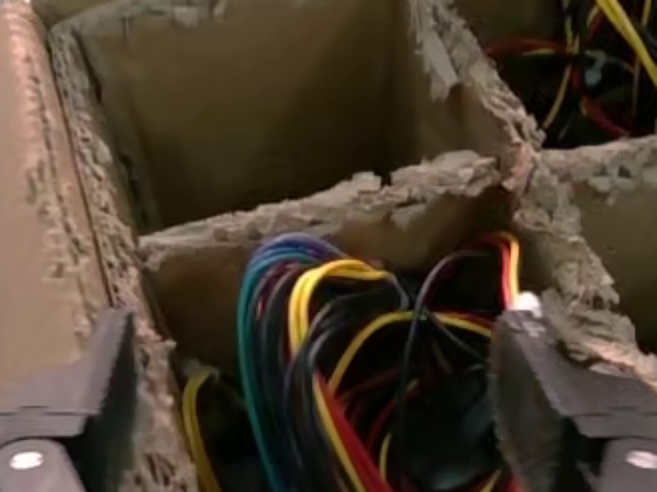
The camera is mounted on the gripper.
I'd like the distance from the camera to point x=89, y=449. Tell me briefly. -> In camera coordinates, point x=89, y=449 has a depth of 11.6 centimetres.
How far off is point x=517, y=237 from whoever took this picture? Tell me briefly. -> Along the camera's viewing axis, point x=517, y=237 is 20.3 centimetres out.
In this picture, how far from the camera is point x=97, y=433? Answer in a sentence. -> As far as I can tell, point x=97, y=433 is 12.0 centimetres from the camera.
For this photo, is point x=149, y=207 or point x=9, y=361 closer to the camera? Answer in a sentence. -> Of point x=9, y=361 and point x=149, y=207, the one nearer the lens is point x=9, y=361.
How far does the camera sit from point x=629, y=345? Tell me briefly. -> The z-distance from the camera to point x=629, y=345 is 18.7 centimetres.
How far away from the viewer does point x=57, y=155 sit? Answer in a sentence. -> The estimated depth of point x=57, y=155 from the camera is 18.4 centimetres.
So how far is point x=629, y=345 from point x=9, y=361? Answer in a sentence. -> Measured in 3D, the distance from point x=629, y=345 to point x=9, y=361 is 13.7 centimetres.
